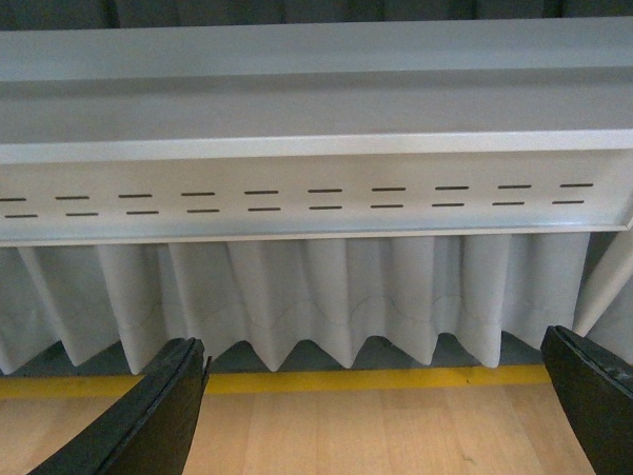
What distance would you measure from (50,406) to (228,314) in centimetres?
36.2

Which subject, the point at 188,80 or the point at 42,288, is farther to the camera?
the point at 42,288

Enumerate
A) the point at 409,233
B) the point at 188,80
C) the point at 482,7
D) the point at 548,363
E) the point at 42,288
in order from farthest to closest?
the point at 42,288 → the point at 409,233 → the point at 482,7 → the point at 188,80 → the point at 548,363

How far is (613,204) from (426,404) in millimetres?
436

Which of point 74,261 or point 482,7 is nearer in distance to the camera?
point 482,7

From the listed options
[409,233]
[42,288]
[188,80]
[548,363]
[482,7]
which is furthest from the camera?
[42,288]

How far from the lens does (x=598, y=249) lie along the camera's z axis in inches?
26.19

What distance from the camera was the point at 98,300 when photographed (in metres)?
0.739

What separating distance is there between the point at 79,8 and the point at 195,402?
60.5 centimetres

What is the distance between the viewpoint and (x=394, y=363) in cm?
80.6

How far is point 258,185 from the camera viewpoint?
53.5cm

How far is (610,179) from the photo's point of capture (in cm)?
52.0

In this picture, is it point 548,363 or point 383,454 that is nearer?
point 548,363

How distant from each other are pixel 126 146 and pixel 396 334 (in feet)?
1.741

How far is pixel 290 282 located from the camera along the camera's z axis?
27.78 inches

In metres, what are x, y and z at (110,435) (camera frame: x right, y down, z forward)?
(-0.034, 0.032, 0.067)

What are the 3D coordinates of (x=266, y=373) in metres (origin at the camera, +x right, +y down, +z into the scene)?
(-0.093, 0.256, 0.785)

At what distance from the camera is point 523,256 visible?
669 millimetres

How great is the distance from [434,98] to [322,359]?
0.545m

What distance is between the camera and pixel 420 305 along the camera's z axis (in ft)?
2.154

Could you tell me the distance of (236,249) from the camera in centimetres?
65.5

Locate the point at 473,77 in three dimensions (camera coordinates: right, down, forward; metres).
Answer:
(0.164, -0.167, 0.437)

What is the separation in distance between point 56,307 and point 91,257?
93mm
